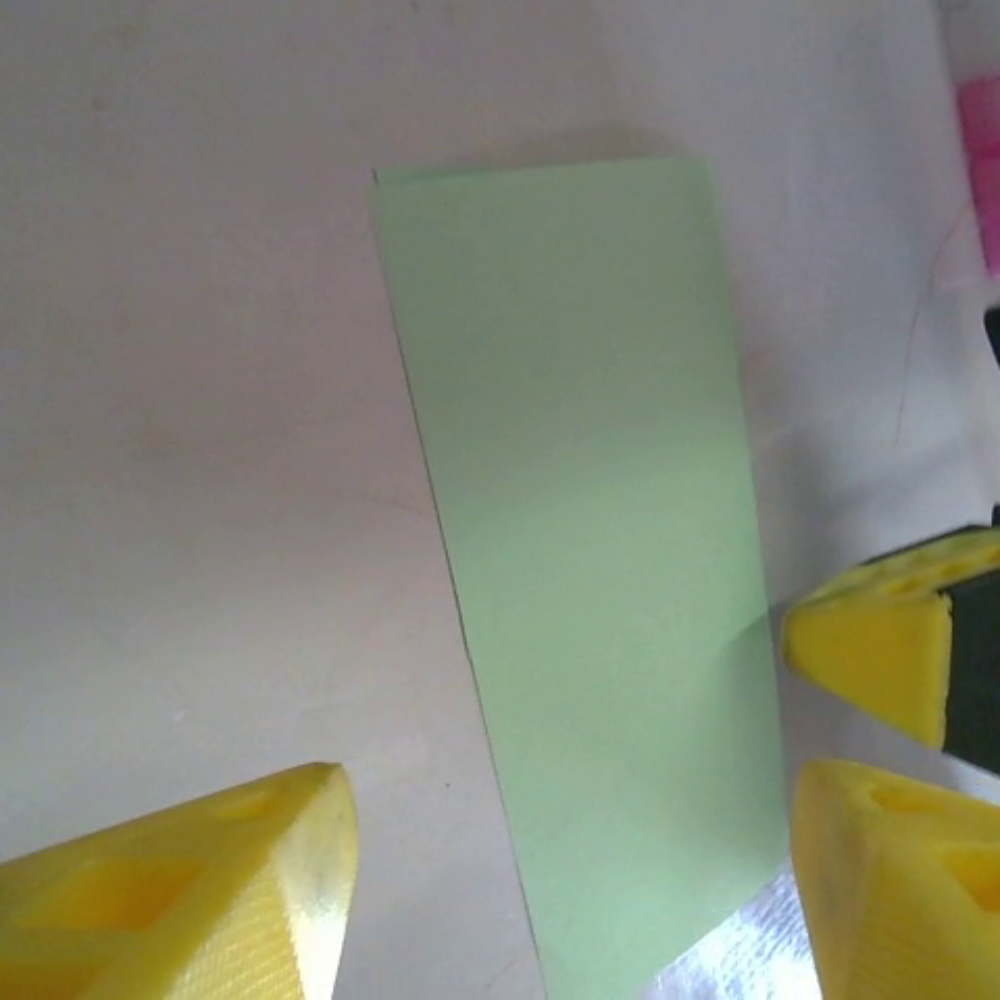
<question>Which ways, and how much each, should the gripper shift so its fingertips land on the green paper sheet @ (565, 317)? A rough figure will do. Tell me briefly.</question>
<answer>0 cm left, 3 cm up and 12 cm forward to reach the green paper sheet @ (565, 317).</answer>
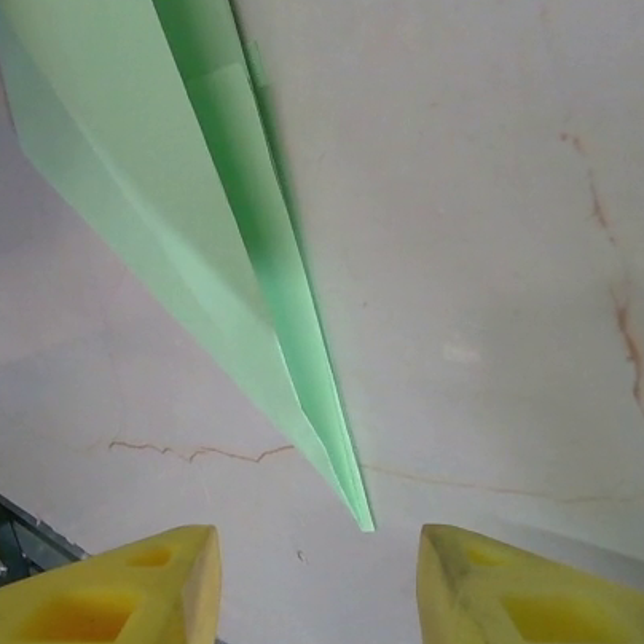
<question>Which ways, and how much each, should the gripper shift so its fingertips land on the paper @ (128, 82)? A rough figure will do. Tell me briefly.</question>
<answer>4 cm left, 6 cm up and 8 cm forward to reach the paper @ (128, 82).</answer>
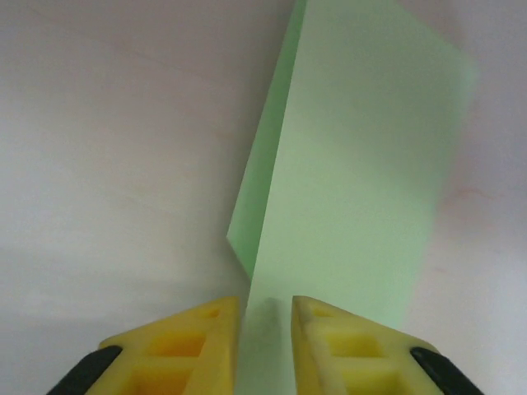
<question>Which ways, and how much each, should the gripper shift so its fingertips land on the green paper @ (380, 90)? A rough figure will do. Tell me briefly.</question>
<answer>5 cm right, 5 cm up and 7 cm forward to reach the green paper @ (380, 90).</answer>
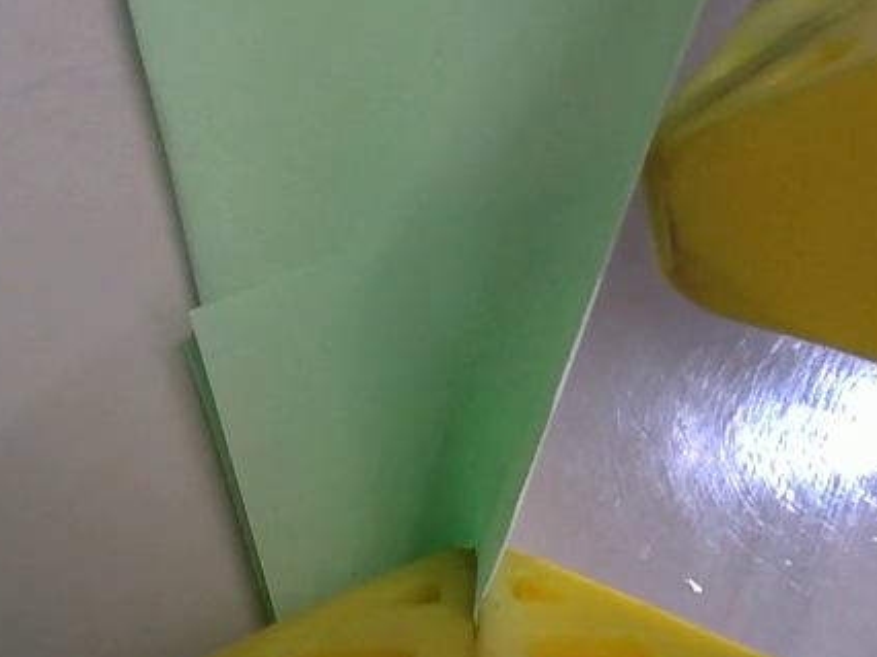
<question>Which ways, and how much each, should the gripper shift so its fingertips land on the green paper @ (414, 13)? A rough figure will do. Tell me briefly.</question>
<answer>1 cm left, 6 cm up and 3 cm forward to reach the green paper @ (414, 13).</answer>
